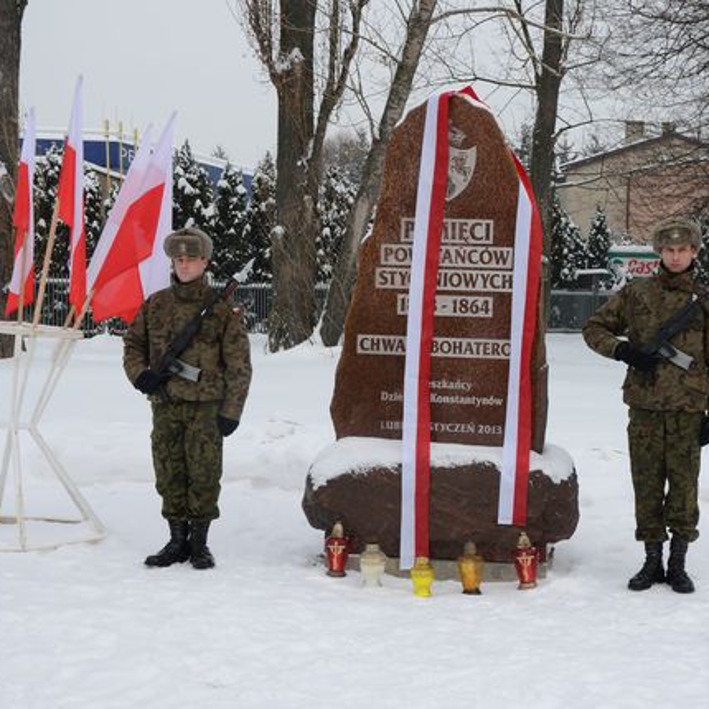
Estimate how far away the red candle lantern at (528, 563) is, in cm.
506.2
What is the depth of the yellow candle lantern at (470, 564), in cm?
501.2
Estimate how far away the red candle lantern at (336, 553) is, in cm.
516.8
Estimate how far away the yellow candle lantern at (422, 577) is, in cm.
491.8
